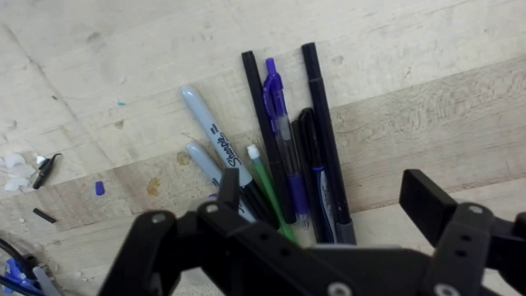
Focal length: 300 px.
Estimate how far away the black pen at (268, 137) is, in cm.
23.0
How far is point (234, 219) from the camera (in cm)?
10.7
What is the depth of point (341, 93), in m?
0.211
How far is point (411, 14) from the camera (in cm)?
18.8
